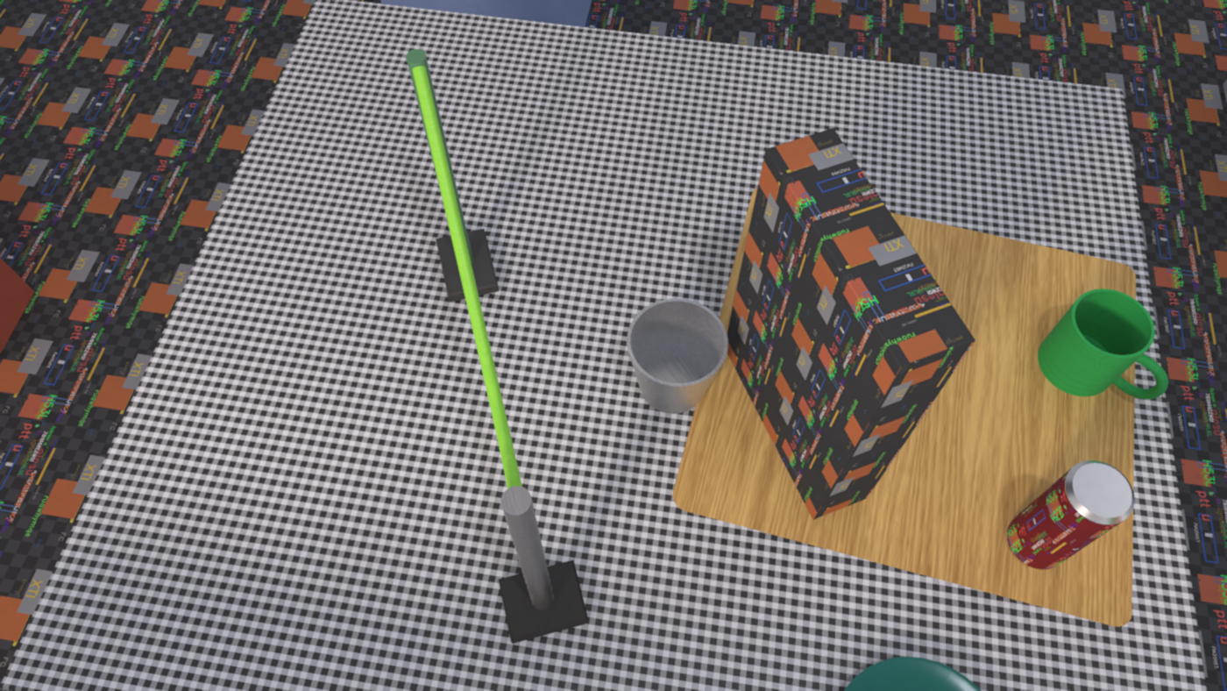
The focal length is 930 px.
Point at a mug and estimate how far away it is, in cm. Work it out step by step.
Position in the image: (1108, 332)
Edges: (1102, 392), (1105, 288)
Size in pixels = √((1105 - 1102)² + (392 - 288)²) = 104 px
True size ≈ 9.9 cm
Distance = focal length · true size / size in pixels = 930 · 9.9 / 104 = 88.5 cm
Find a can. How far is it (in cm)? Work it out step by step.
Position in the image: (1070, 515)
Edges: (1049, 487), (1089, 543)
Size in pixels = √((1089 - 1049)² + (543 - 487)²) = 69 px
True size ≈ 5.3 cm
Distance = focal length · true size / size in pixels = 930 · 5.3 / 69 = 71.4 cm
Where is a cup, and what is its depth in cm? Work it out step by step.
Position in the image: (676, 352)
Edges: (664, 300), (696, 404)
Size in pixels = √((696 - 664)² + (404 - 300)²) = 109 px
True size ≈ 10.2 cm
Distance = focal length · true size / size in pixels = 930 · 10.2 / 109 = 87.0 cm
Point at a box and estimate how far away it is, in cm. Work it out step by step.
Position in the image: (836, 324)
Edges: (760, 171), (902, 445)
Size in pixels = √((902 - 760)² + (445 - 171)²) = 309 px
True size ≈ 24.2 cm
Distance = focal length · true size / size in pixels = 930 · 24.2 / 309 = 72.8 cm
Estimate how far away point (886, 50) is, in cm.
233.0
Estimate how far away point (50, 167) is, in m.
2.149
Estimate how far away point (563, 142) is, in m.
1.075
